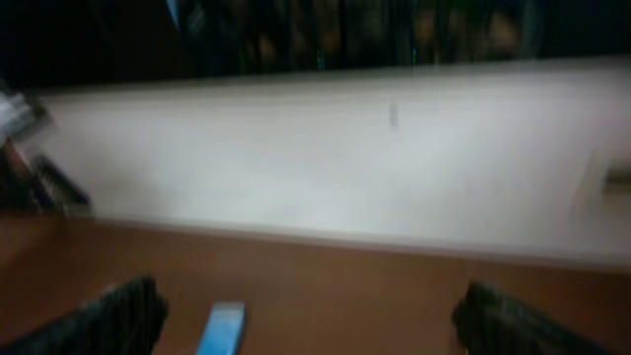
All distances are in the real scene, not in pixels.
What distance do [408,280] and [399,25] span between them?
0.521m

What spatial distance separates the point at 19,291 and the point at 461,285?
1.069 m

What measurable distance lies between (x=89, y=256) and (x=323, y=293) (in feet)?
2.201

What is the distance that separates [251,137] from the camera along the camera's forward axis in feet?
2.391

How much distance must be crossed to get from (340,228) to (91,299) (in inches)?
24.65

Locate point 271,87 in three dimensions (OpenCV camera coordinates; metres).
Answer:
(-0.083, -0.181, 0.648)

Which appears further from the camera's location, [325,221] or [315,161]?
[325,221]

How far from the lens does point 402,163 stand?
0.676 metres

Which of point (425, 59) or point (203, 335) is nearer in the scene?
point (425, 59)

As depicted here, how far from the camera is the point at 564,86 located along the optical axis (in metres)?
0.522

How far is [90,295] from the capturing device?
76.9 centimetres

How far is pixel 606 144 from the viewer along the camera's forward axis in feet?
1.822

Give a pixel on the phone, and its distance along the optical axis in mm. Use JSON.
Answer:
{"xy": [222, 330], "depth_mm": 644}

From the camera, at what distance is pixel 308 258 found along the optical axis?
2.591 ft

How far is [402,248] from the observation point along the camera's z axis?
0.782 meters

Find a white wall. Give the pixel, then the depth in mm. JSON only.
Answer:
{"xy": [325, 169], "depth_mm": 730}

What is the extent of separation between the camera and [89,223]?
1005 millimetres

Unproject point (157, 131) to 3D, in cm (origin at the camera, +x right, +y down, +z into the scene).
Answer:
(-38.1, -11.0, 78.3)

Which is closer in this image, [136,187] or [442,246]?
[442,246]
